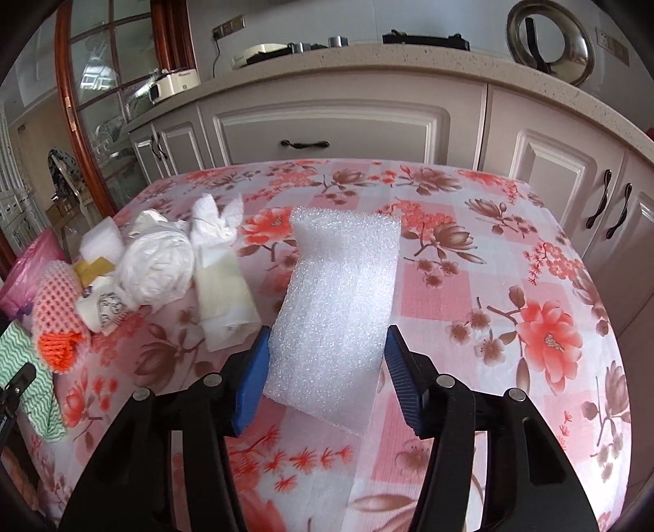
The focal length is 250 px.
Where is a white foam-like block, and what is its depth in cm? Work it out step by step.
Position in the image: (328, 337)
Edges: (281, 309), (387, 327)
Size in the image = √((387 - 281)² + (327 - 309)²) = 108 px
True size ≈ 5.5 cm
Depth = focal length × true size / size in the image = 250 × 5.5 / 108 = 12.7 cm
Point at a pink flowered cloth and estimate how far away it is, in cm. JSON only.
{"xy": [496, 296], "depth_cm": 17.2}
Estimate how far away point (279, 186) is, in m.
0.339
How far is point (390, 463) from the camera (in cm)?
10.3
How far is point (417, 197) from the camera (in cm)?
28.6
